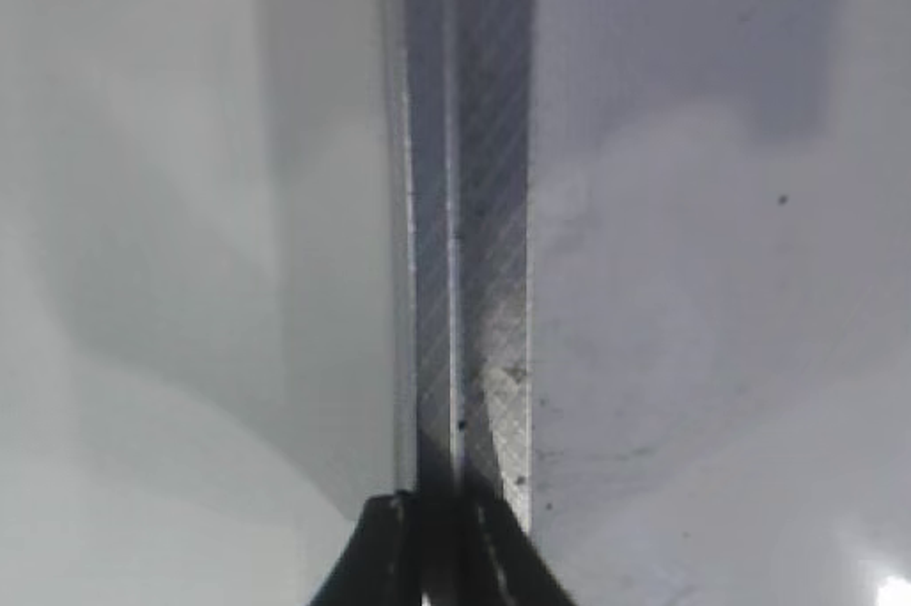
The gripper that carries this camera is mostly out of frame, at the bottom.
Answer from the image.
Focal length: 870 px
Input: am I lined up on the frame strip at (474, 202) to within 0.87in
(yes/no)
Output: No
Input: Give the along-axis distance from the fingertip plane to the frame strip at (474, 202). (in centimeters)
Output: About 1.6cm
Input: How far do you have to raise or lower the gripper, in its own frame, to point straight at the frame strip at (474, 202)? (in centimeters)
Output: Up 5.0cm
